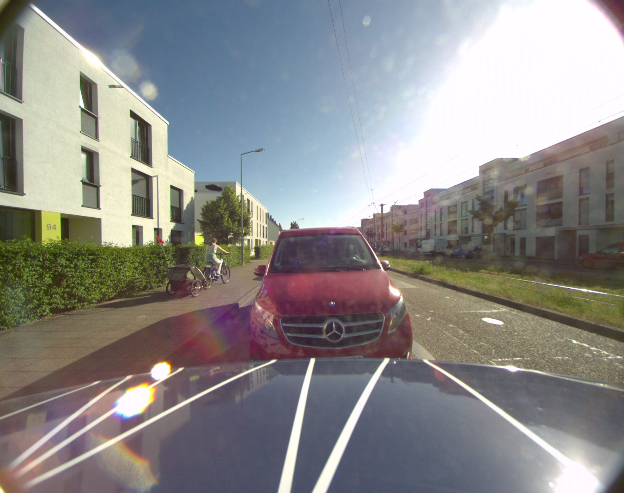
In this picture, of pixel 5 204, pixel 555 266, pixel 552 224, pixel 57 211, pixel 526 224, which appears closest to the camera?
pixel 5 204

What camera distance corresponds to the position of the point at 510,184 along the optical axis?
1091 inches

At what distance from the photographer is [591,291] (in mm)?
7469

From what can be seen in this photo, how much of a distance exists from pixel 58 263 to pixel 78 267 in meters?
0.48

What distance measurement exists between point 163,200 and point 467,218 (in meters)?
40.5

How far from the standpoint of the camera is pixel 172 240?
1432cm

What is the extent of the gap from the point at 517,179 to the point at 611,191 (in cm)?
899

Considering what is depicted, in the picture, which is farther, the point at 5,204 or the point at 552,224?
the point at 552,224

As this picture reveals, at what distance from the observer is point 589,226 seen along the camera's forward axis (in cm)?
1996

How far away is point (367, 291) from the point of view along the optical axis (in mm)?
2623

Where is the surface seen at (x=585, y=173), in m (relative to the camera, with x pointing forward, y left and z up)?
(20.34, -25.24, 7.02)

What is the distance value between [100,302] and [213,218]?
37.3 feet

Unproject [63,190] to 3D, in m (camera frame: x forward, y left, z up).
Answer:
(7.82, 8.92, 2.08)

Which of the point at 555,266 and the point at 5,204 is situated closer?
the point at 5,204

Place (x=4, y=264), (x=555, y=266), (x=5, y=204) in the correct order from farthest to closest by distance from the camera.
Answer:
(x=555, y=266), (x=5, y=204), (x=4, y=264)

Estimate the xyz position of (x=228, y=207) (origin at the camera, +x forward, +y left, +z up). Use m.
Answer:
(18.02, 6.97, 3.38)

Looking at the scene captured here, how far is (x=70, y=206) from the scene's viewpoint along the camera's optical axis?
8.07 meters

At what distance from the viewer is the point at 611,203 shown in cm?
1906

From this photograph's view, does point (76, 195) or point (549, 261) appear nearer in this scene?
point (76, 195)

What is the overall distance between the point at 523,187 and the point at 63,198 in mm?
39012

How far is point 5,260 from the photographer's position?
12.2 ft

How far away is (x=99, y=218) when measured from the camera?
914 centimetres

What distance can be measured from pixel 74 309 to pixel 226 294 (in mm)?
3454
